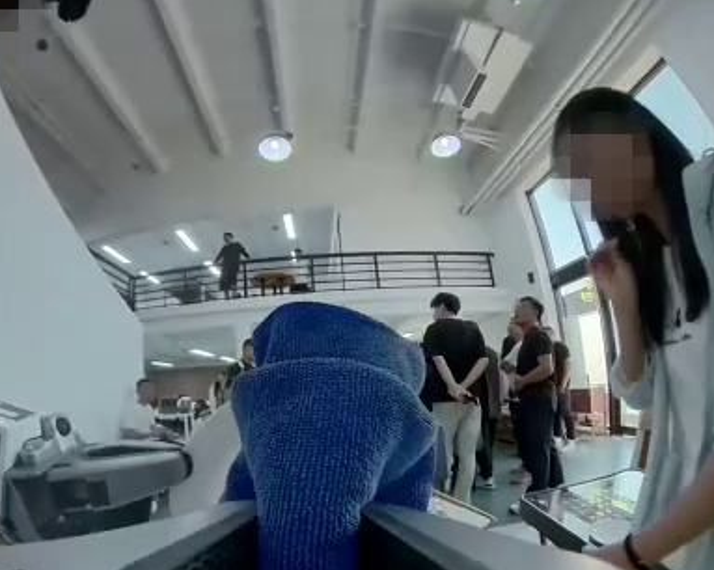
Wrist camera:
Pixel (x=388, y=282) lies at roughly 571 centimetres from the camera.
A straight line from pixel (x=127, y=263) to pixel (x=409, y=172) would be 788 centimetres long.
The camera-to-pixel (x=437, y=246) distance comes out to 615 centimetres.
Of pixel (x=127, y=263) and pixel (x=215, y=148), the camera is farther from pixel (x=127, y=263).
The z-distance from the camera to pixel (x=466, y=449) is 186 centimetres.
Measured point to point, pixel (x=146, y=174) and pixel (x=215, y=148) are 185 centimetres apart.
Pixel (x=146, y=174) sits 563 centimetres from the camera.
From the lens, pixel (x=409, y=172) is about 650 centimetres away.
